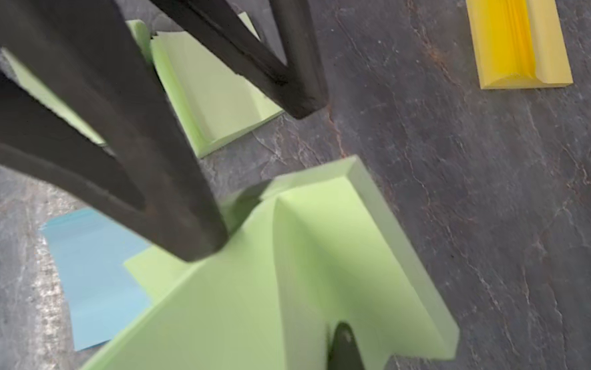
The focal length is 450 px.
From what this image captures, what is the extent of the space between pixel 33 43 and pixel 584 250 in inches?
15.10

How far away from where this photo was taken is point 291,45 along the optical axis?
121 mm

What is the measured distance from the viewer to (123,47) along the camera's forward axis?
0.272 ft

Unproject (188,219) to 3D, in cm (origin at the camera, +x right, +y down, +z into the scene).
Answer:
(-2.3, 0.6, 10.2)

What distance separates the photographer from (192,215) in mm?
102

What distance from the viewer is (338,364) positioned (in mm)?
87

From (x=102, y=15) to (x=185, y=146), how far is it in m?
0.03

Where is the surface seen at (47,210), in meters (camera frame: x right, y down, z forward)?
(-0.162, 0.012, 0.311)

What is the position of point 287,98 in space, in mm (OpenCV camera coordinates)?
(-2, -26, 137)

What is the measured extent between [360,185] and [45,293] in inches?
10.65

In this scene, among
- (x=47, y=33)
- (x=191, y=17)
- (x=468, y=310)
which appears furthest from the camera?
(x=468, y=310)

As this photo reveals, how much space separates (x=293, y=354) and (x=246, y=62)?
0.267 ft

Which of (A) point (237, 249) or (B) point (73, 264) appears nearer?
(A) point (237, 249)

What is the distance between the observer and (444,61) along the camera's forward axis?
1.145 ft

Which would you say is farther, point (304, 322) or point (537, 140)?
point (537, 140)

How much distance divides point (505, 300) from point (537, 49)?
0.18 meters

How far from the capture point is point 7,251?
0.31 meters

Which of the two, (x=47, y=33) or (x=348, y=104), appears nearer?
(x=47, y=33)

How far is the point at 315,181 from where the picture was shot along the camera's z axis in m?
0.11

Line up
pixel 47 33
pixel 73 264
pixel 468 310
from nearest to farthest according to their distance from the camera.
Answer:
pixel 47 33 → pixel 73 264 → pixel 468 310

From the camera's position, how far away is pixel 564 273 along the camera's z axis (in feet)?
1.12

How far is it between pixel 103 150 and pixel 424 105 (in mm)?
283

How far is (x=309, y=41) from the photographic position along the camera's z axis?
0.12m
